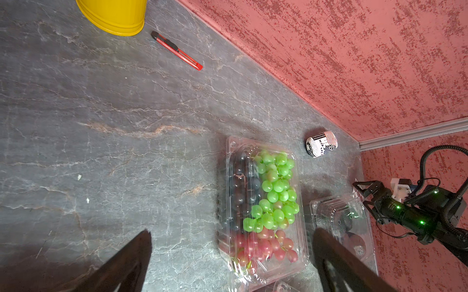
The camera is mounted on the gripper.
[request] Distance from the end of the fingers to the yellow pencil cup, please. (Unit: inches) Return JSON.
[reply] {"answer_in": 12.6}
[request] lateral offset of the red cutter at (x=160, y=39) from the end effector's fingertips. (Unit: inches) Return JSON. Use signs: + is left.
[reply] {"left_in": 5.2}
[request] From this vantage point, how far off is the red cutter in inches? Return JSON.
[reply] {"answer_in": 11.9}
